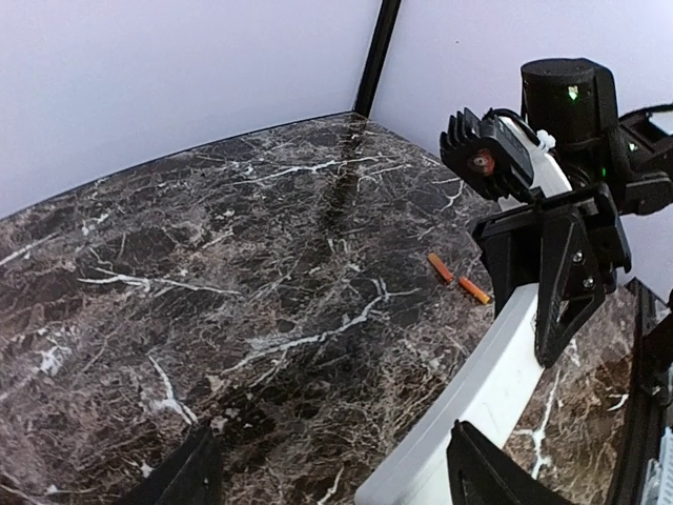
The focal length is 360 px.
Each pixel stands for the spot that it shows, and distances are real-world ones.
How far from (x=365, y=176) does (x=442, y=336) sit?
0.297m

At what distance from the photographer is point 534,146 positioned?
6.97 inches

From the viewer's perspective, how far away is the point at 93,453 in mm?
197

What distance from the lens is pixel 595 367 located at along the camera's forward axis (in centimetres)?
35.2

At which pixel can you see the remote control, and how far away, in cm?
(493, 363), 13.6 cm

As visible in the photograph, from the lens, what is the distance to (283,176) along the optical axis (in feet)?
1.671

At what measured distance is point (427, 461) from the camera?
105 millimetres

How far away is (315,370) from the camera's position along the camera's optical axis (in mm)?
297

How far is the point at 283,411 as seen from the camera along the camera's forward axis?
0.863ft

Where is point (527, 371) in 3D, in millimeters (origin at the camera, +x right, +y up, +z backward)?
(94, -56, -147)

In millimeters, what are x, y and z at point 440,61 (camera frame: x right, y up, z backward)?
(239, 409, -669)

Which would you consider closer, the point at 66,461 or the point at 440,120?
the point at 66,461

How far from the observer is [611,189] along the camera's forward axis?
220 millimetres

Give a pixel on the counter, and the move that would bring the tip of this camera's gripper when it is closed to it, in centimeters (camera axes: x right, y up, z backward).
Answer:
[210,262], offset (-12.4, 4.5, -27.0)

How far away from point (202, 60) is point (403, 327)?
47.1cm

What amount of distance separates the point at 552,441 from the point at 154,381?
370 mm

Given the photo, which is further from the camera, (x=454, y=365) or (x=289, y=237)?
(x=289, y=237)

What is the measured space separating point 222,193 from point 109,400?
11.65 inches

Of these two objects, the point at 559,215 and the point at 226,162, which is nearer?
the point at 559,215
